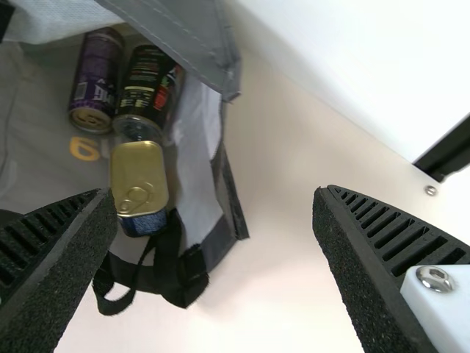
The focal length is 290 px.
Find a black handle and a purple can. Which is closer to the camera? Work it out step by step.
Black handle: pixel (170, 273), depth ≈ 27.0 cm
Purple can: pixel (96, 81), depth ≈ 34.0 cm
Compare the depths: 27.0 < 34.0
Closer to the camera: black handle
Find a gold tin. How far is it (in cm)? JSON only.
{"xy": [137, 173], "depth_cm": 29.1}
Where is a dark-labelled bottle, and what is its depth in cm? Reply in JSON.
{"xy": [150, 84], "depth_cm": 34.0}
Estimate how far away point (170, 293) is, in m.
0.269
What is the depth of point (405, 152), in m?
0.376
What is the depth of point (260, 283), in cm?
30.8
